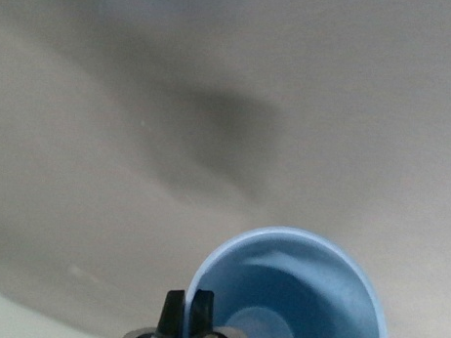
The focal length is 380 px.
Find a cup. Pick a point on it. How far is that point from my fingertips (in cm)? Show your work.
Where the fingertips would meet: at (191, 329), depth ≈ 16.4 cm
Cup: at (282, 283), depth ≈ 19.1 cm
Ahead = object depth - fingertip depth = 19.1 - 16.4 = 2.7 cm
Right of the fingertips ≈ 4.4 cm
Down from the fingertips ≈ -1.3 cm
Total distance = √(ahead² + right² + down²) = √(2.7² + 4.4² + (-1.3)²) = 5.3 cm
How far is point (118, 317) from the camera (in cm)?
57.2
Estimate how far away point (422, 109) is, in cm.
18.0
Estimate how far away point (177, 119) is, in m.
0.223
